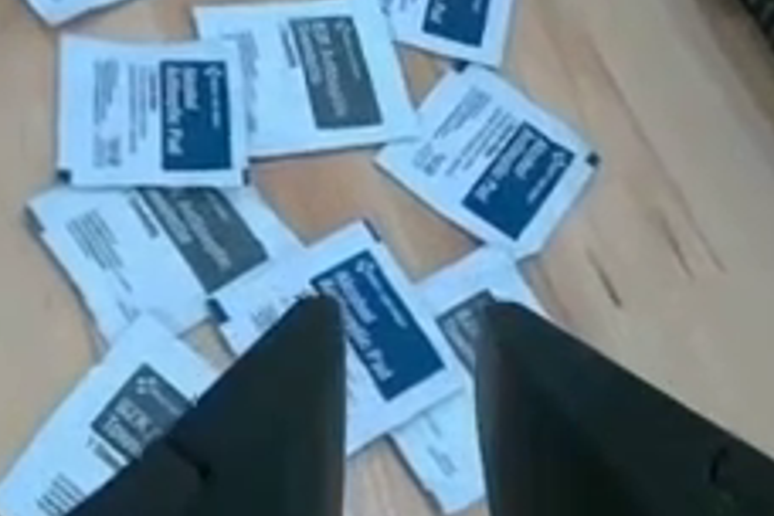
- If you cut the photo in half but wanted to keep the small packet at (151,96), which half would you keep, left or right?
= left
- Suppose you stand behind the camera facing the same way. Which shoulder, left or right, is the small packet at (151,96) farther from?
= right
